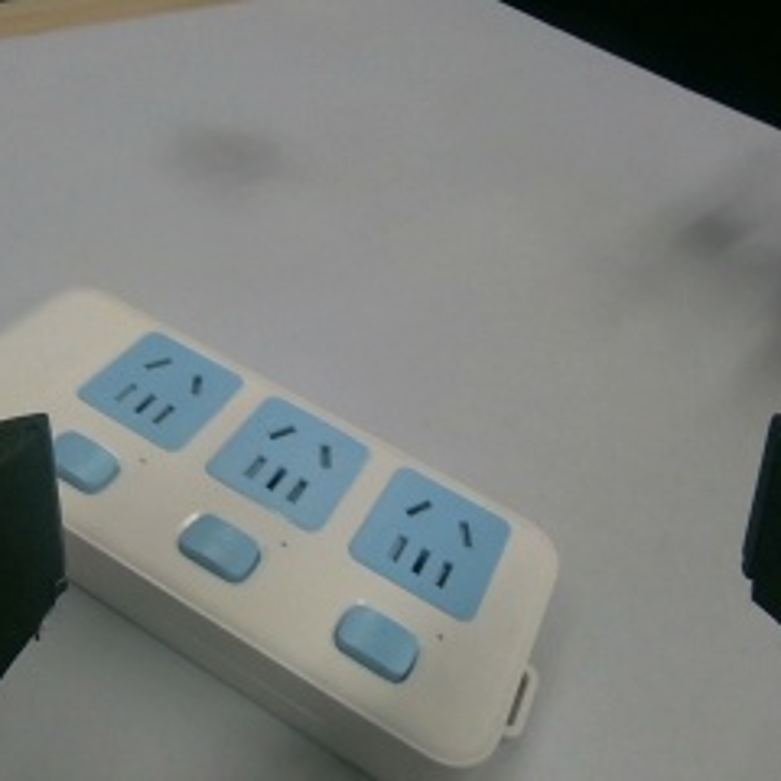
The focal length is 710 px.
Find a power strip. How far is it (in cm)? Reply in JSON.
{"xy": [327, 571], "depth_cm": 16.7}
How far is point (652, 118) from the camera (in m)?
0.481
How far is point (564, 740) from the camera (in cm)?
18.0
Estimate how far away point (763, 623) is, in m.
0.216
